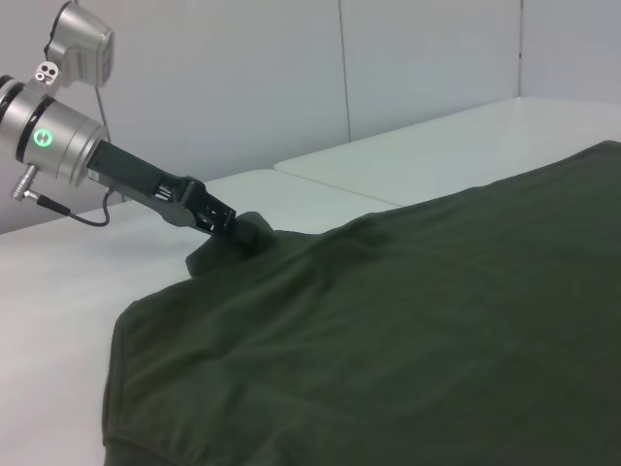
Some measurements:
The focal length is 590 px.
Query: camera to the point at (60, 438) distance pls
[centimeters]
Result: That's 34.2 centimeters.
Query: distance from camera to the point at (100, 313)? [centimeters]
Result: 48.8 centimeters, roughly.
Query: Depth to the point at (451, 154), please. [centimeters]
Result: 84.5 centimeters.
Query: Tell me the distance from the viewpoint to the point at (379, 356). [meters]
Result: 0.380 meters or so.
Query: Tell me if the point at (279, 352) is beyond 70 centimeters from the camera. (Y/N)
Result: N
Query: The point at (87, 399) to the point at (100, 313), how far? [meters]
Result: Best guess: 0.123 meters.
